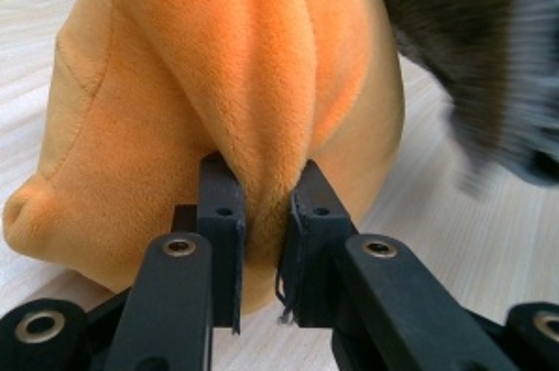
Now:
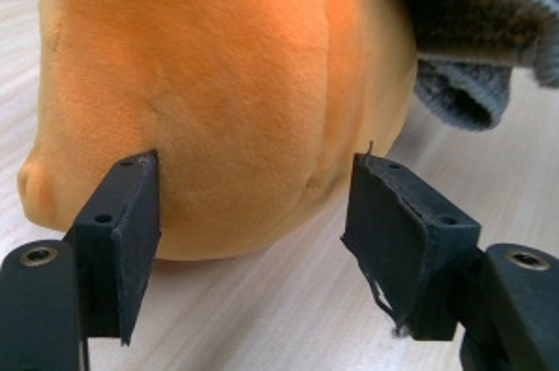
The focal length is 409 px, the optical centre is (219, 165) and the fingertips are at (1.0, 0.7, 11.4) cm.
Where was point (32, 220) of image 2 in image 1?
[13, 247]
